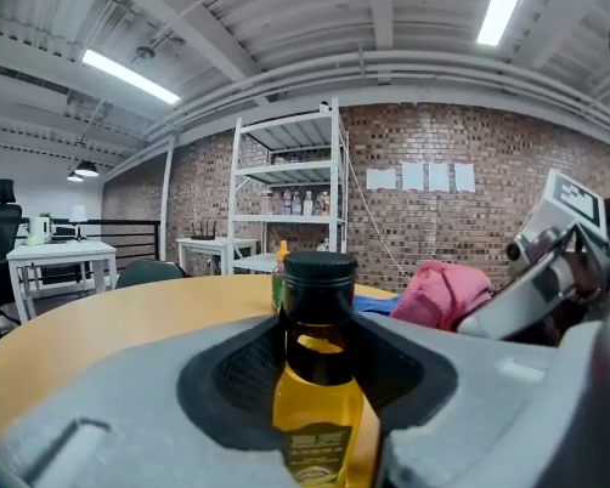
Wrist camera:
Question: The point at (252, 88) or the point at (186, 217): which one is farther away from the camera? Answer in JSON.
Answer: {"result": "point at (186, 217)"}

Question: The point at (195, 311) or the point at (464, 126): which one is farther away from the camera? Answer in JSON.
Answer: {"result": "point at (464, 126)"}

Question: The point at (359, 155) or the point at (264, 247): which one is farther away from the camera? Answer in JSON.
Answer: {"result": "point at (264, 247)"}

